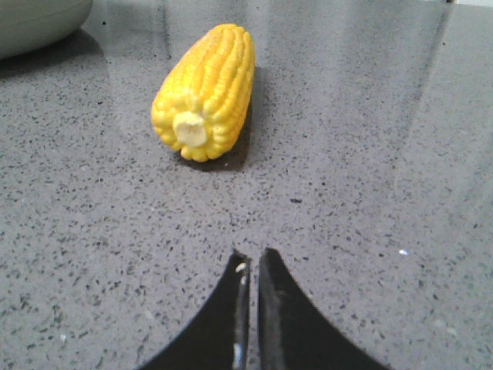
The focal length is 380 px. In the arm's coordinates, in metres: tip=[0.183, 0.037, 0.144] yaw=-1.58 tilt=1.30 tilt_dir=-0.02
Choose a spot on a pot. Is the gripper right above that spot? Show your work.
Pot: at (35, 18)
Going straight down, the gripper lands at: (248, 340)
Offset right in the picture ≈ -0.166 m
Offset up in the picture ≈ 0.244 m
Picture right, in the arm's axes = (cos(yaw), sin(yaw)) = (cos(-1.58), sin(-1.58)) = (-0.009, -1.000)
Picture up, in the arm's axes = (-sin(yaw), cos(yaw)) = (1.000, -0.009)
Move = offset right × picture right + offset up × picture up = -0.166 × (-0.009, -1.000) + 0.244 × (1.000, -0.009) = (0.245, 0.164) m
Goal = tip + move = (0.183, 0.037) + (0.245, 0.164) = (0.428, 0.201) m
Distance to move = √(0.245² + 0.164²) = 0.295 m
Lined up (within 0.02 m)? 0.295 ≥ 0.02, so no
